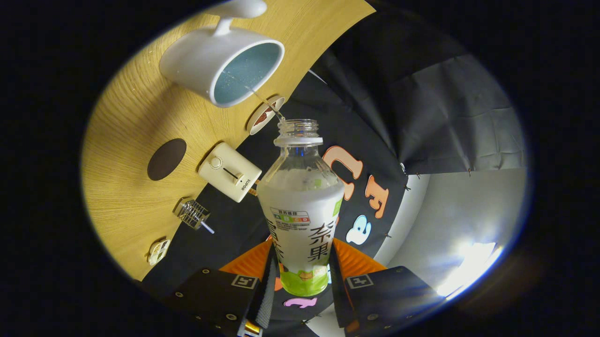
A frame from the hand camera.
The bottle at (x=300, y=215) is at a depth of 80 mm.
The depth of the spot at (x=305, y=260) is 98 mm.
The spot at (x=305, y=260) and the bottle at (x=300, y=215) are 51 mm apart.
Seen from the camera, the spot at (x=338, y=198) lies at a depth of 85 mm.
